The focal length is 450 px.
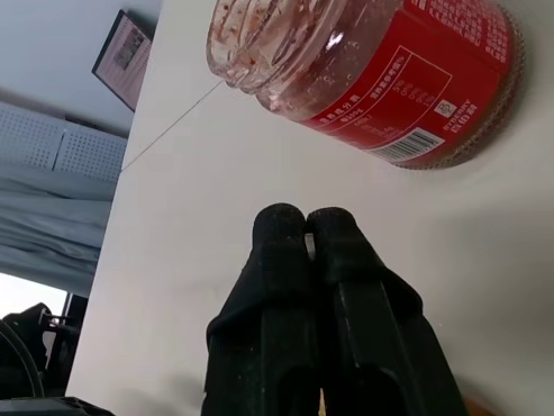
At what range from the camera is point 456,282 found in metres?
0.137

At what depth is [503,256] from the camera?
127mm

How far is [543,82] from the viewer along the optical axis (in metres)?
0.131

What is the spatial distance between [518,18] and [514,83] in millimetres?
30

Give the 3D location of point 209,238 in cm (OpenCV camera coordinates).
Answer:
(-4.6, 2.1, 29.9)

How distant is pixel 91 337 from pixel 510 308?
512 mm

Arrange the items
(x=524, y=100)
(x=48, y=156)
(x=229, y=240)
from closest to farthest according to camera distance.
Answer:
(x=524, y=100)
(x=229, y=240)
(x=48, y=156)

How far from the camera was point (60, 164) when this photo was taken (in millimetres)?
1382

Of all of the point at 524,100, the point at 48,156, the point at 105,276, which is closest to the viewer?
the point at 524,100

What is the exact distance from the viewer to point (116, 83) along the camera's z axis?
3.657 feet

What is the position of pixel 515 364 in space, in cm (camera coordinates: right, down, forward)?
(6.0, 4.0, 11.7)

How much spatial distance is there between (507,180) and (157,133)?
0.428 meters

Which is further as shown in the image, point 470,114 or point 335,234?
point 470,114

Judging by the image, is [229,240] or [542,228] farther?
[229,240]

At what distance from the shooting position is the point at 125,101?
1.168 metres

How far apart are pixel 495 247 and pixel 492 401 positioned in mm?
41

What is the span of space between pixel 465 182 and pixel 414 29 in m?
0.058

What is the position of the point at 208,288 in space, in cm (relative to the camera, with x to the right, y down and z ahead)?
(-4.4, 5.1, 28.2)

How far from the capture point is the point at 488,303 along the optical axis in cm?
12.7

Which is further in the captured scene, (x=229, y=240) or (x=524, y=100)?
(x=229, y=240)

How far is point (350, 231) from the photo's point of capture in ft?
0.289

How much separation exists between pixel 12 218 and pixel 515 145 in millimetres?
1408

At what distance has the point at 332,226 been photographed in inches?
3.54
